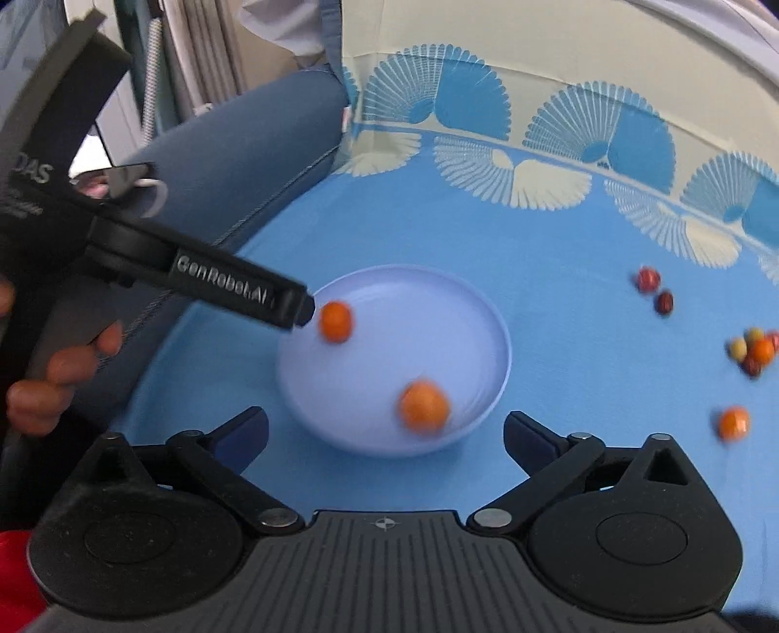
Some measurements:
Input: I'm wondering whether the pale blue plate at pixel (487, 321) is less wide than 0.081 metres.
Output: no
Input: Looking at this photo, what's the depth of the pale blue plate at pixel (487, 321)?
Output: 0.328 metres
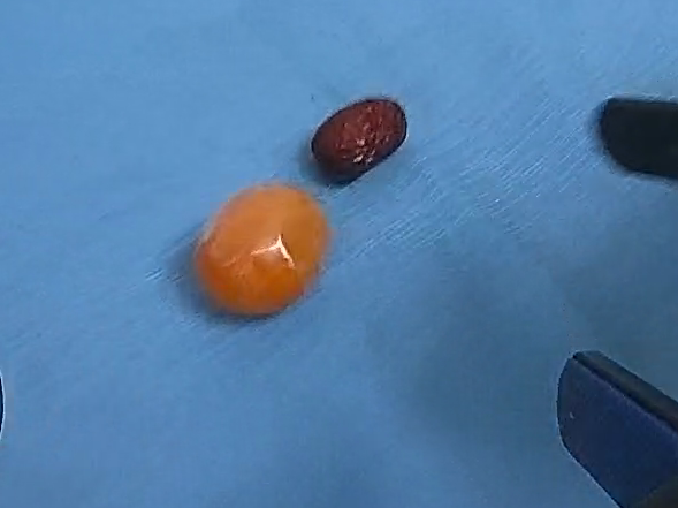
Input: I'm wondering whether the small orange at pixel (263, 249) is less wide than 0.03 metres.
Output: no
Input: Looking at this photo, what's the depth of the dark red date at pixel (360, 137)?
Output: 0.262 metres
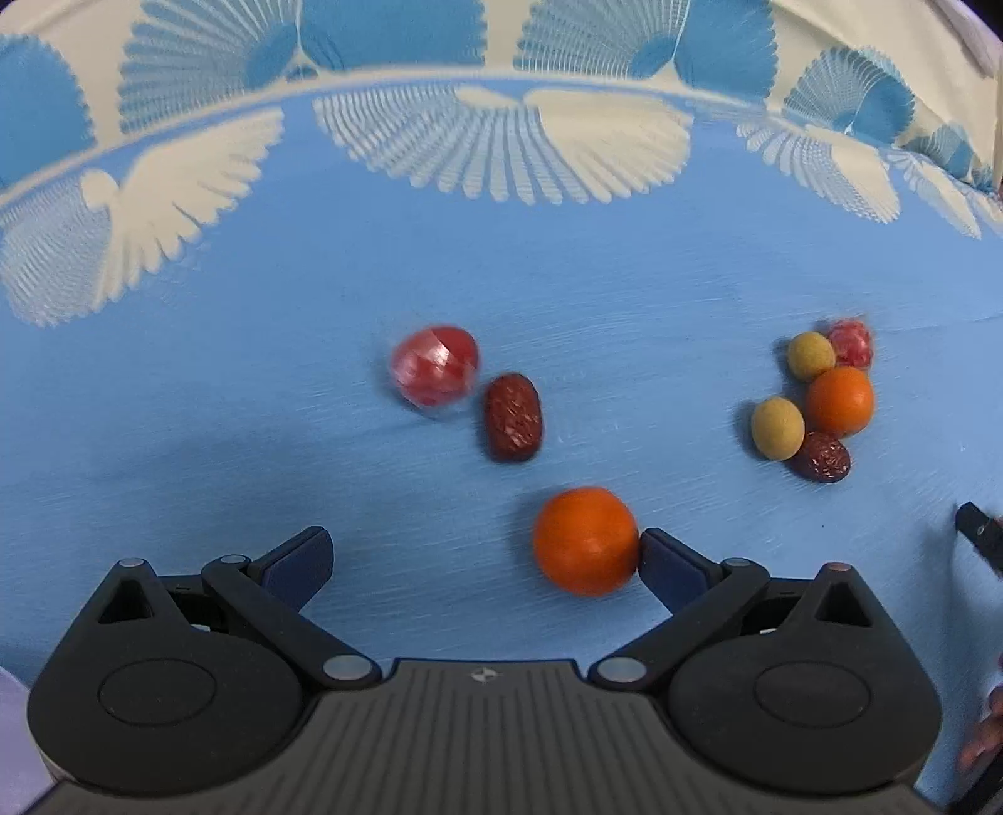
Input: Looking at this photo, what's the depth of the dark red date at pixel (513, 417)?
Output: 0.165 metres
